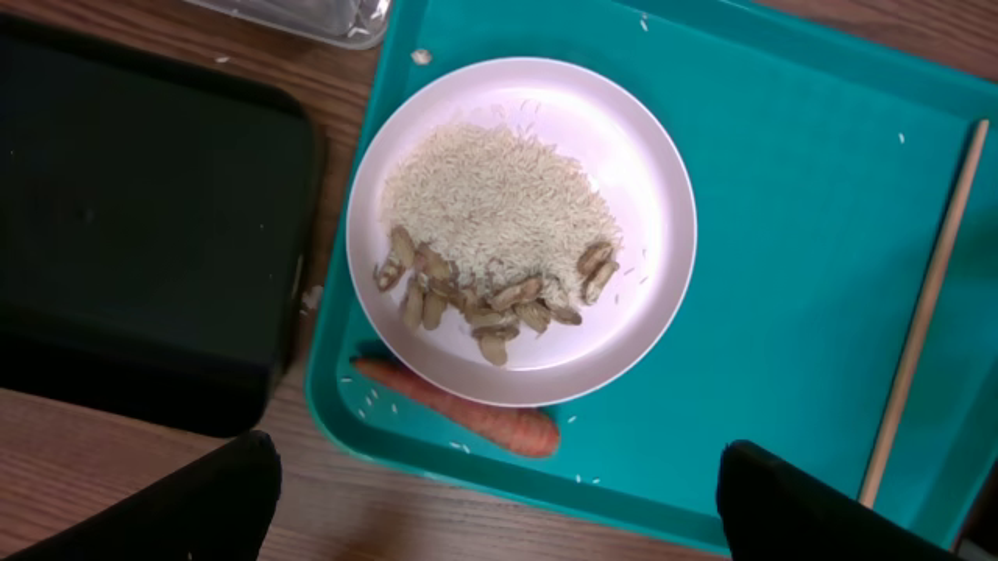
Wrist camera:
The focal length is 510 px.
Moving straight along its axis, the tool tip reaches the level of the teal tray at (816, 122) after 9 inches.
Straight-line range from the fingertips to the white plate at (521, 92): 9 inches.
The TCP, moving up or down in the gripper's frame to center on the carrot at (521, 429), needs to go 5 inches down.
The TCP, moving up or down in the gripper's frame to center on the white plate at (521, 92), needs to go 2 inches up.
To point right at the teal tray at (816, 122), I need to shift 7 inches to the right and 1 inch up.
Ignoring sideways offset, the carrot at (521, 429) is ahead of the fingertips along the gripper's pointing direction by 6 inches.
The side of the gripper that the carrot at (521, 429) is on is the right.
